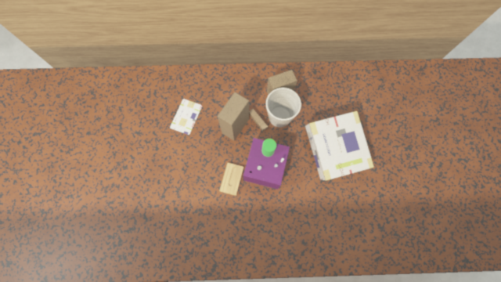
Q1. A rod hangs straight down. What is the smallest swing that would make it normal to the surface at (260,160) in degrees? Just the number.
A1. 0

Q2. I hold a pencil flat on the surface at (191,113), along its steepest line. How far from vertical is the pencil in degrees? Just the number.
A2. 90

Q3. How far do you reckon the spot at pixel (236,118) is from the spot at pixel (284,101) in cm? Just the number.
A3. 16

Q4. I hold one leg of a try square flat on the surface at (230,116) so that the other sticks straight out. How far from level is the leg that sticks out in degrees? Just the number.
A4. 89

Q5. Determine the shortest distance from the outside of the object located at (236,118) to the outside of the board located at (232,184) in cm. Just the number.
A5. 6

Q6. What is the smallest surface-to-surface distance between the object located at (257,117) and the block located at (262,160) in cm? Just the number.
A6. 4

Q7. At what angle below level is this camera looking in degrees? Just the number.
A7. 74

